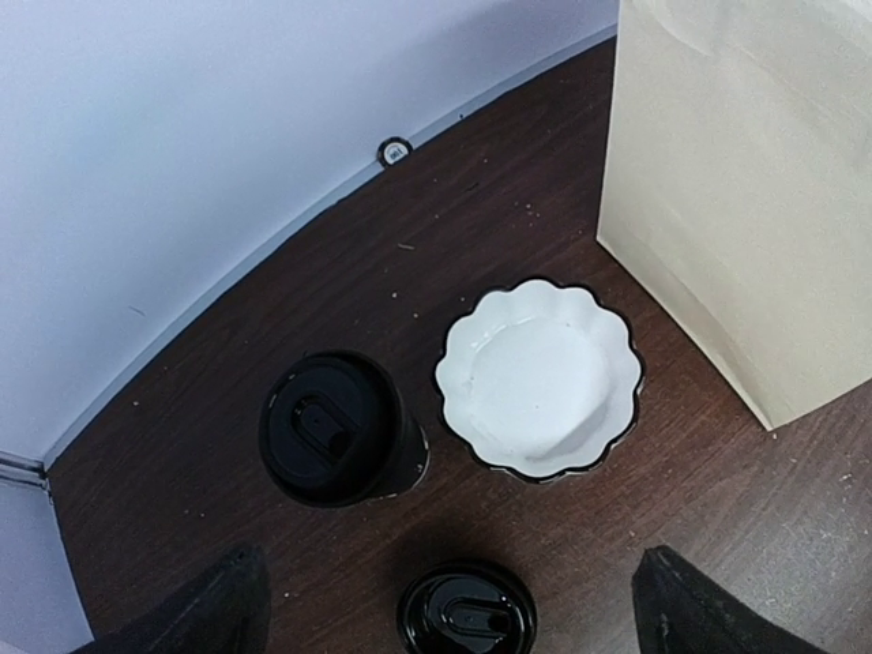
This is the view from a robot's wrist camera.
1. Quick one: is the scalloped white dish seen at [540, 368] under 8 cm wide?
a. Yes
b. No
b
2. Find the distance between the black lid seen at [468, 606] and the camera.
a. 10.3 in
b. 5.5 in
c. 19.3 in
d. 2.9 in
a
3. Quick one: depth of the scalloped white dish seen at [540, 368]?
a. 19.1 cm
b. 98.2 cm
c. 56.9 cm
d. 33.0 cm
d
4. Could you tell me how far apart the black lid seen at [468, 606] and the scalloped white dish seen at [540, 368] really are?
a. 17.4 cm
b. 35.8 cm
a
